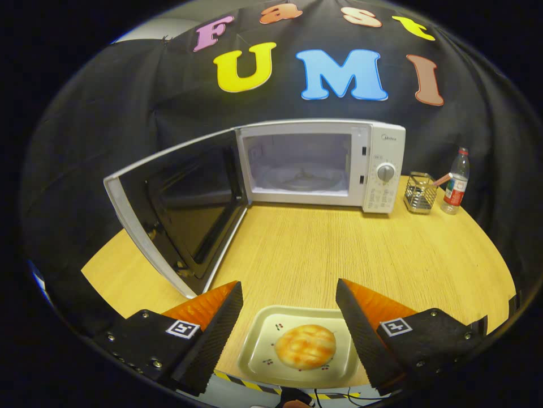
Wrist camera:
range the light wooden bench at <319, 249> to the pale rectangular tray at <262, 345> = 22.9 centimeters
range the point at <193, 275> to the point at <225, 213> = 17.4 centimeters
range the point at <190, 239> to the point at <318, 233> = 25.8 centimeters
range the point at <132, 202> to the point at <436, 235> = 54.7 centimeters
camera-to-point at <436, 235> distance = 29.5 centimeters
